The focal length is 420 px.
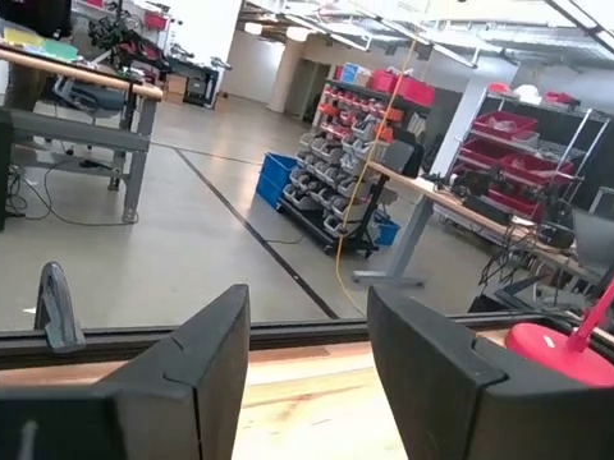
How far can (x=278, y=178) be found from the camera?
396.2cm

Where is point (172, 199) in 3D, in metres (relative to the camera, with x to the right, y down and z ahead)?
(-1.062, -0.235, 3.182)

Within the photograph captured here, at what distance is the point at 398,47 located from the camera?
5.387 m

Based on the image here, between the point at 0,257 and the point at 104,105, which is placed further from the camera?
the point at 104,105

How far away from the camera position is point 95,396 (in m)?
0.033

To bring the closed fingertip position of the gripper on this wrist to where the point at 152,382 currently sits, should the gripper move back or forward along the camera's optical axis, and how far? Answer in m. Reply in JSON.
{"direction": "back", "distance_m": 0.053}

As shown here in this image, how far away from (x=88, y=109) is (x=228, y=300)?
120.74 inches

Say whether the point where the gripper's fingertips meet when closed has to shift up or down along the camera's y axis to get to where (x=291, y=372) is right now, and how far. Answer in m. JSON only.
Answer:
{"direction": "down", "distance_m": 0.114}

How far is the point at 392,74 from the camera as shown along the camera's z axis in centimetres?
296.8

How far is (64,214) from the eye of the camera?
2.351m

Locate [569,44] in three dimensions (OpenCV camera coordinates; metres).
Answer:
(2.882, -2.049, 4.777)

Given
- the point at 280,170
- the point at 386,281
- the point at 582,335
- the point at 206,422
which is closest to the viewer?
the point at 206,422

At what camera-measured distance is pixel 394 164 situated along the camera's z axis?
2803mm

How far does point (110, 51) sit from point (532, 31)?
466.9 cm

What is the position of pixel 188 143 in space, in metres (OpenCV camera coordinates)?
(-1.391, -1.011, 4.770)

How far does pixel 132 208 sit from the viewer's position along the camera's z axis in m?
2.588

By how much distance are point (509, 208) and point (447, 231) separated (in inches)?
113.45

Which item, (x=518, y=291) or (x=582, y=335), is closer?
(x=582, y=335)

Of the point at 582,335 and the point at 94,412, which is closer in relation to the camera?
the point at 94,412

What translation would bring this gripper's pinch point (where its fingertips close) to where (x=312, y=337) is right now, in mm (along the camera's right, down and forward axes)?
(4, 96, 335)

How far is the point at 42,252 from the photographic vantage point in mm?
1919

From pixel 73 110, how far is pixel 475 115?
186.52 inches

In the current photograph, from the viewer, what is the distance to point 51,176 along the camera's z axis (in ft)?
9.147

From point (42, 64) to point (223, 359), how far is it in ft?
7.744

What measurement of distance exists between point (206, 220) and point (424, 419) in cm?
308.1

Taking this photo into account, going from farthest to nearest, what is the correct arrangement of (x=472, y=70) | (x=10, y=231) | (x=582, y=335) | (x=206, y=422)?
(x=472, y=70)
(x=10, y=231)
(x=582, y=335)
(x=206, y=422)

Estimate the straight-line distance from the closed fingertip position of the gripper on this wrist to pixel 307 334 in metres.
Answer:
0.343
